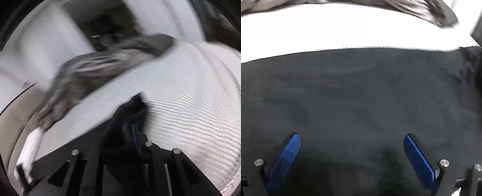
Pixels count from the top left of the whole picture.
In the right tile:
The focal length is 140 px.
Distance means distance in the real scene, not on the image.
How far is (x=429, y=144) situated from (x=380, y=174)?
0.272 feet

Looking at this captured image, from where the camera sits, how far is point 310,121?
15.6 cm

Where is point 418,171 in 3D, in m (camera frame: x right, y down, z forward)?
(0.044, 0.057, 0.089)

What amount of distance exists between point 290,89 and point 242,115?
8.3 cm

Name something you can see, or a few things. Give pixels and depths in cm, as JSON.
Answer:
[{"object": "white mattress", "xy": [322, 32], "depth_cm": 31.9}]

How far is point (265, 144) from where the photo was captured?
0.12 m

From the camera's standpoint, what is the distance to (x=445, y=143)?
16.8cm

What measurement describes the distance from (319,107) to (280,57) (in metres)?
0.14

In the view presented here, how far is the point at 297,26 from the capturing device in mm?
323

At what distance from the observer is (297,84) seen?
7.30 inches

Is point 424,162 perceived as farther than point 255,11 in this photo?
No

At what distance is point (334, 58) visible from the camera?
0.786ft

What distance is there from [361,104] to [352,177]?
98mm

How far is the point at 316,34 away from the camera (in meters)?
0.31

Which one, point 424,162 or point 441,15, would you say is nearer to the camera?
point 424,162

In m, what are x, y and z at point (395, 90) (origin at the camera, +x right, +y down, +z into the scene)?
(0.056, -0.013, 0.222)

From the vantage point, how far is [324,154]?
0.444 feet
